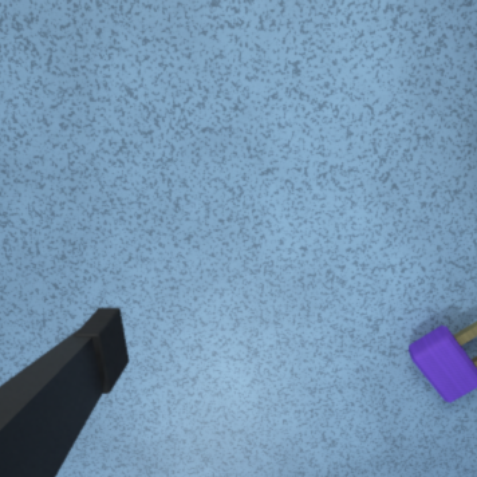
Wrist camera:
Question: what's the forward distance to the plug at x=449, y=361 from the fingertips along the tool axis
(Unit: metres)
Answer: 0.112 m.

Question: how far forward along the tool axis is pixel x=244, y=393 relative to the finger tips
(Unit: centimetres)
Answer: 12.7 cm.

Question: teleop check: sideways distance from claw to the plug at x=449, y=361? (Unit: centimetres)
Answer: 8.5 cm to the right.

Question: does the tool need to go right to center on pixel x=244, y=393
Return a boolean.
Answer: False

